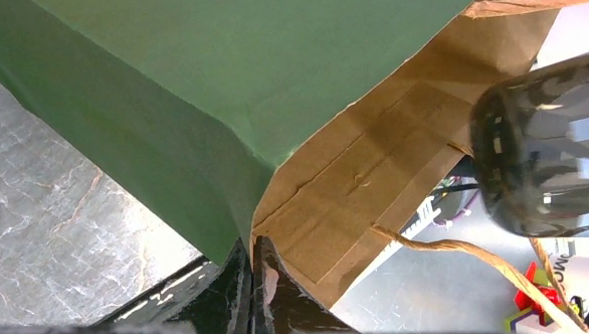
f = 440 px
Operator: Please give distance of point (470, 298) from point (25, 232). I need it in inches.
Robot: 24.2
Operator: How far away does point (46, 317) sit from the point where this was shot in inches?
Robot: 11.9
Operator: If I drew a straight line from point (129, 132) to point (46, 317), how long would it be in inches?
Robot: 9.5
